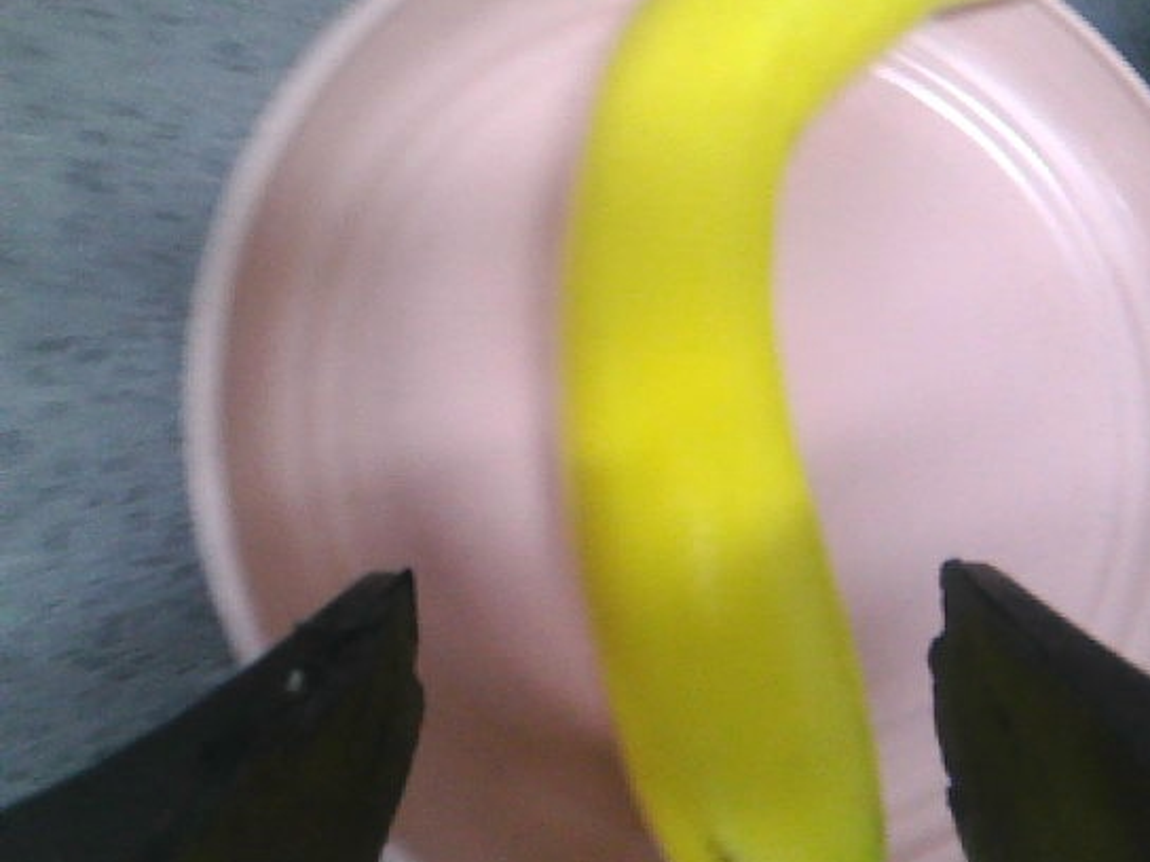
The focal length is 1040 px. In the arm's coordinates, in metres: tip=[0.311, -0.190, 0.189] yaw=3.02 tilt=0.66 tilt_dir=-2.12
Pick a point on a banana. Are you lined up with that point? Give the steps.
Banana: at (734, 689)
Going straight down, the gripper lands at: (598, 679)
Offset right in the picture ≈ 0.014 m
Offset up in the picture ≈ 0.000 m
Picture right, in the arm's axes = (cos(yaw), sin(yaw)) = (cos(3.02), sin(3.02)) = (-0.993, 0.121)
Picture up, in the arm's axes = (-sin(yaw), cos(yaw)) = (-0.121, -0.993)
Move = offset right × picture right + offset up × picture up = 0.014 × (-0.993, 0.121) + 0.000 × (-0.121, -0.993) = (-0.014, 0.002) m
Target = tip + move = (0.311, -0.190) + (-0.014, 0.002) = (0.297, -0.188) m
Length of the move = √((-0.014)² + 0.002²) = 0.014 m
Lined up (within 0.02 m)? 0.014 < 0.02, so yes
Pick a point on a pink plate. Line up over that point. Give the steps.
Pink plate: at (1030, 358)
Going straight down, the gripper lands at: (598, 679)
Offset right in the picture ≈ 0.097 m
Offset up in the picture ≈ 0.065 m
Picture right, in the arm's axes = (cos(yaw), sin(yaw)) = (cos(3.02), sin(3.02)) = (-0.993, 0.121)
Picture up, in the arm's axes = (-sin(yaw), cos(yaw)) = (-0.121, -0.993)
Move = offset right × picture right + offset up × picture up = 0.097 × (-0.993, 0.121) + 0.065 × (-0.121, -0.993) = (-0.104, -0.053) m
Target = tip + move = (0.311, -0.190) + (-0.104, -0.053) = (0.207, -0.243) m
Length of the move = √((-0.104)² + (-0.053)²) = 0.117 m
Lined up already (within 0.02 m)? 0.117 ≥ 0.02, so no
